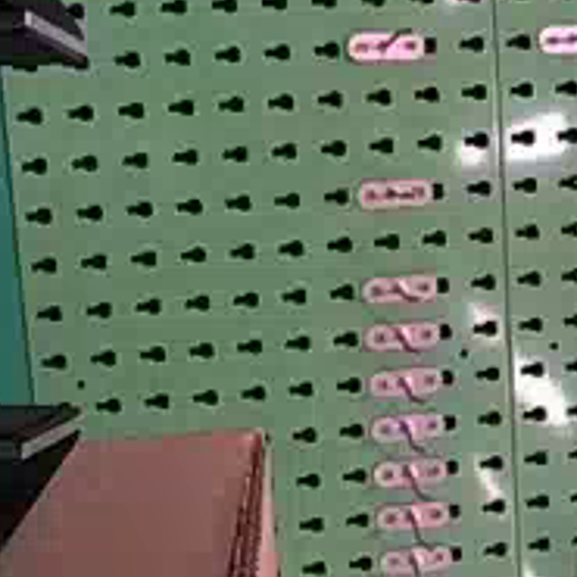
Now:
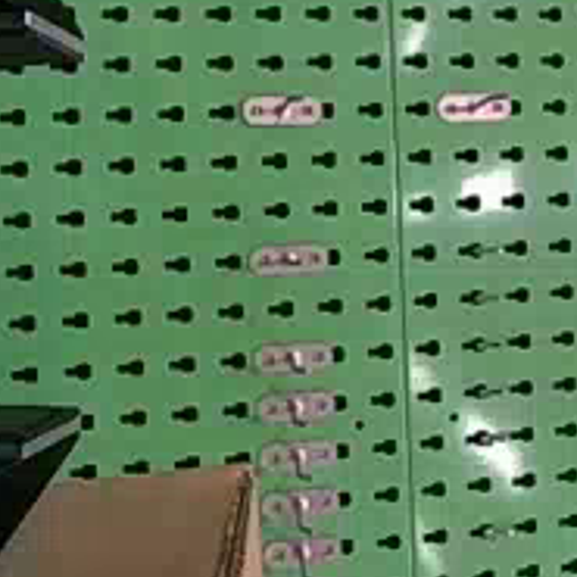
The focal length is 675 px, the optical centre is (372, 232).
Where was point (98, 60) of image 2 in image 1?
[207, 2]
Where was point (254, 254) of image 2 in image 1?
[360, 188]
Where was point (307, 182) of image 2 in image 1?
[410, 117]
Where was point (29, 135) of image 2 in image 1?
[143, 77]
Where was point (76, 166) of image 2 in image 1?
[188, 106]
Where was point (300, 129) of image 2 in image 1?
[403, 65]
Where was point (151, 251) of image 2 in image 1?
[262, 187]
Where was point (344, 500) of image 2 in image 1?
[449, 424]
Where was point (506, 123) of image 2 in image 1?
out of view
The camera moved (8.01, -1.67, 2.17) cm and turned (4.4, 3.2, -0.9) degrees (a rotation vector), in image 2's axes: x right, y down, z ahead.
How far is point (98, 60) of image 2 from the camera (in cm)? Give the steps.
Match in image 1: (207, 2)
Lens distortion: small
Corrected for the turn = (207, 2) rotated by (-4.4, -3.2, 0.9) degrees = (174, 53)
Parallax in x = 174 - 98 = 76 px
Pixels from centre = 174 - 372 = -198 px
Depth = (focal length · move right - pixels from centre · move ahead) / parallax = (675 · 8.01 - (-198) · 2.17) / 76 = (5406.75 - (-429.66)) / 76 = 5836.41 / 76 = 76.8 cm
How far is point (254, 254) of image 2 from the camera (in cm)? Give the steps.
Match in image 1: (360, 188)
Lens distortion: small
Corrected for the turn = (360, 188) rotated by (-4.4, -3.2, 0.9) degrees = (323, 239)
Parallax in x = 323 - 254 = 69 px
Pixels from centre = 323 - 372 = -49 px
Depth = (focal length · move right - pixels from centre · move ahead) / parallax = (675 · 8.01 - (-49) · 2.17) / 69 = (5406.75 - (-106.33)) / 69 = 5513.08 / 69 = 79.9 cm
